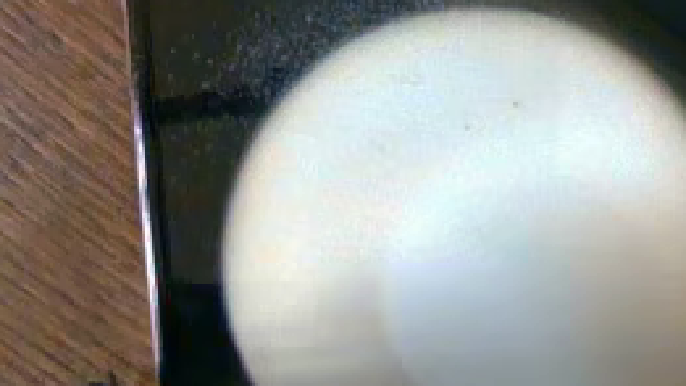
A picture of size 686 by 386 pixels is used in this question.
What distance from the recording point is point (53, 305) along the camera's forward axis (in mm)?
109

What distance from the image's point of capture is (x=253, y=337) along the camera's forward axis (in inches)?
3.85

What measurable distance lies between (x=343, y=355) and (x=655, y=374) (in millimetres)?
35

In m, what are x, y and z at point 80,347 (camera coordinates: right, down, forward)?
(-0.031, 0.018, 0.109)

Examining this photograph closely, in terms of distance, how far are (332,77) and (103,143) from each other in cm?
3.1

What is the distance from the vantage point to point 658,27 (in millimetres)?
90

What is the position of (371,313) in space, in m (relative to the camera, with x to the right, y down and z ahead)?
(0.004, 0.013, 0.095)

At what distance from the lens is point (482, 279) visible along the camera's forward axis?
0.304ft

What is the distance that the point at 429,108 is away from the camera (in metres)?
0.09

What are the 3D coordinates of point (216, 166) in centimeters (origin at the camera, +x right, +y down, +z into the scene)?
(-1.3, -0.3, 9.7)

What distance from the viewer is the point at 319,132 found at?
9.4cm

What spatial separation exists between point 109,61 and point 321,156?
3.0 cm

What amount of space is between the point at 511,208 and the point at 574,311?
0.01 meters

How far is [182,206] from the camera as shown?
9.9 centimetres

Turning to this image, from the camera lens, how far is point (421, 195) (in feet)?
0.30

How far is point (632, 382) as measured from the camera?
92mm

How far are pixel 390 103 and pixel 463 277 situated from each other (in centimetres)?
2.0

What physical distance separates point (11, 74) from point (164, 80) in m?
0.02
